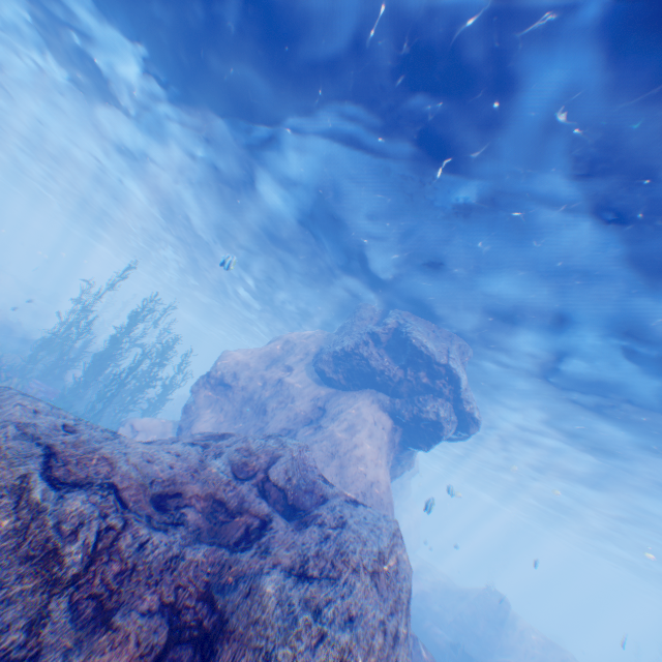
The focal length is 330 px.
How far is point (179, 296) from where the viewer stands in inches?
1881

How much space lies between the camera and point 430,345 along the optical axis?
13.0m

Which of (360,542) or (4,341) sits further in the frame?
(4,341)

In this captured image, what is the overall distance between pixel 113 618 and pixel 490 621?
2486 cm

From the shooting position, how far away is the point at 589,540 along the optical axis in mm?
39188

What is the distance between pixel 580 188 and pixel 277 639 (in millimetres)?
8990

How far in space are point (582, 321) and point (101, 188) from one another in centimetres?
2958

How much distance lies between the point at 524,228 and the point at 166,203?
19199mm

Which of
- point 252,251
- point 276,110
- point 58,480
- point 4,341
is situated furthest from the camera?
point 4,341

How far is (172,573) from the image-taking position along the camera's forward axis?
389cm

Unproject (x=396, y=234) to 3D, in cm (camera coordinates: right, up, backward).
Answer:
(217, 320, -1095)

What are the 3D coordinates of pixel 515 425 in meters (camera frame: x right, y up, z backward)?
(11.17, -5.73, -20.03)

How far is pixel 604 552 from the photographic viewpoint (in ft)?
133

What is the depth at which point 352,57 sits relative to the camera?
22.8 ft

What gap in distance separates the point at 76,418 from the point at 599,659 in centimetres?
9353

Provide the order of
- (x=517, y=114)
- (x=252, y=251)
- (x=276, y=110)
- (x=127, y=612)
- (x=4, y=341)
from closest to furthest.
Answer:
(x=127, y=612) → (x=517, y=114) → (x=276, y=110) → (x=252, y=251) → (x=4, y=341)

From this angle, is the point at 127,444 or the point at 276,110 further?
the point at 276,110

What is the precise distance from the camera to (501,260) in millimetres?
9484

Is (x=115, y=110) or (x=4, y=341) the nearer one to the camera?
(x=115, y=110)

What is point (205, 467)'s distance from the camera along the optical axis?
5930mm

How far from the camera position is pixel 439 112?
6.94 meters

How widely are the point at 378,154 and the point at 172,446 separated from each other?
827cm

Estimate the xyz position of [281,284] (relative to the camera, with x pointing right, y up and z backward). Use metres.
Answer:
(-3.11, 2.91, -20.94)
